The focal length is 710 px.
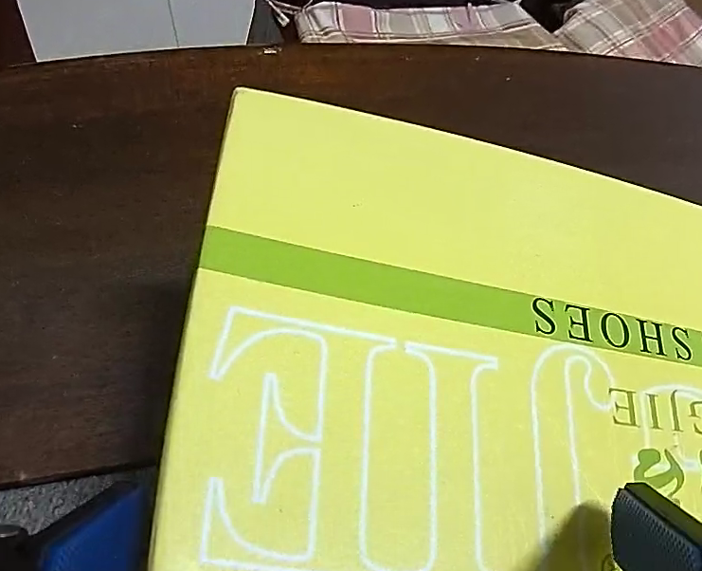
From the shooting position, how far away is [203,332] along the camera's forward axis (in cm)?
14.7

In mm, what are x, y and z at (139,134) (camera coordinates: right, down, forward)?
(-101, -73, 324)

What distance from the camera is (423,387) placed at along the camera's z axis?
154mm

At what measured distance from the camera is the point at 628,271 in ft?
0.626

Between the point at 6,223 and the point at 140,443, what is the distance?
116 mm

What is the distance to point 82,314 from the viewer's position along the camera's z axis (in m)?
0.271

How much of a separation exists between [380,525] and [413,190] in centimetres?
8.7

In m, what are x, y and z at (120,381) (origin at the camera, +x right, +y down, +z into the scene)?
(-0.089, 0.036, 0.261)

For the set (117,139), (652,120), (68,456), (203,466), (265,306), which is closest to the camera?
(203,466)

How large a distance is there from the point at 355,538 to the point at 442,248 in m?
0.076

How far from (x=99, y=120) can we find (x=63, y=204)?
5.2 cm

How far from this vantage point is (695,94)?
18.79 inches

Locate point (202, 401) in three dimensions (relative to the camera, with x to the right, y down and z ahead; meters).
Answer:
(-0.030, 0.023, 0.140)

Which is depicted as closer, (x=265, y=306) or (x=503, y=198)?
(x=265, y=306)

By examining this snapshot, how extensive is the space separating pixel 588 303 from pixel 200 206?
0.189 meters

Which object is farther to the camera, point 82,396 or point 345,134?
point 82,396

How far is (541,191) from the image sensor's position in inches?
7.71

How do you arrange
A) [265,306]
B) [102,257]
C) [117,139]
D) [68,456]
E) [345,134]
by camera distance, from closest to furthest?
1. [265,306]
2. [345,134]
3. [68,456]
4. [102,257]
5. [117,139]

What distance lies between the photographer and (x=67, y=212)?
0.961ft

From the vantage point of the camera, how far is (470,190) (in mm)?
188

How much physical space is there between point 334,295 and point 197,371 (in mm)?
36

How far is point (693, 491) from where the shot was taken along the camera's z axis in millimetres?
159

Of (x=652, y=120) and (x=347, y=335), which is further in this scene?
(x=652, y=120)
